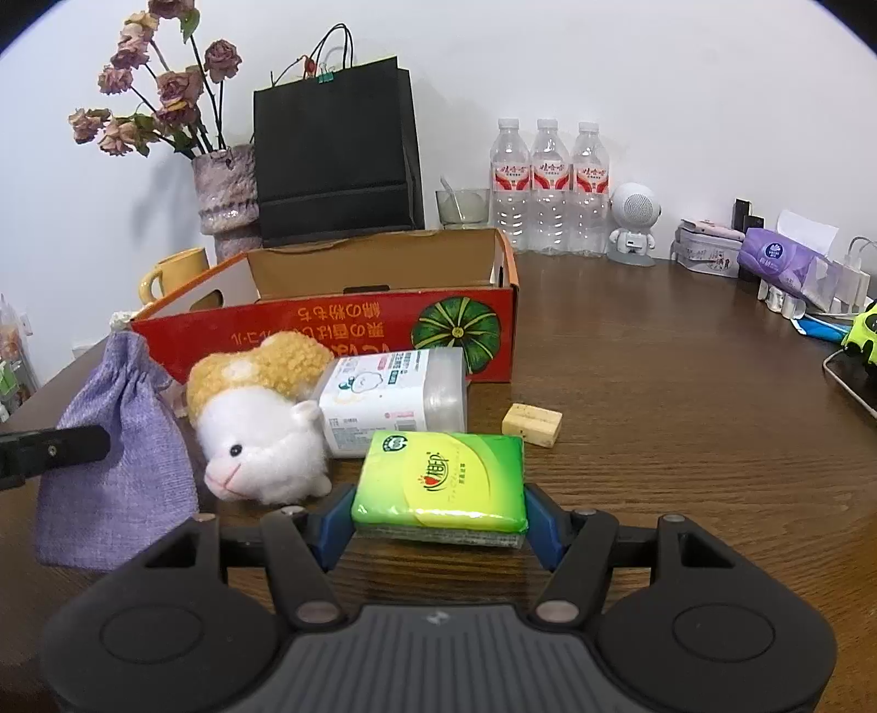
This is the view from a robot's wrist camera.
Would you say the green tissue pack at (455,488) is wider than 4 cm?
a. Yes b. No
a.
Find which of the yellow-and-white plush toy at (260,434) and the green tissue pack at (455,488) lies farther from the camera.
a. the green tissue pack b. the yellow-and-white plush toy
b.
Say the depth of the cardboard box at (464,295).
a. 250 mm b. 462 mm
a.
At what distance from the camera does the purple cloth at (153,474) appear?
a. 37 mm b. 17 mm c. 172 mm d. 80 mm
c.
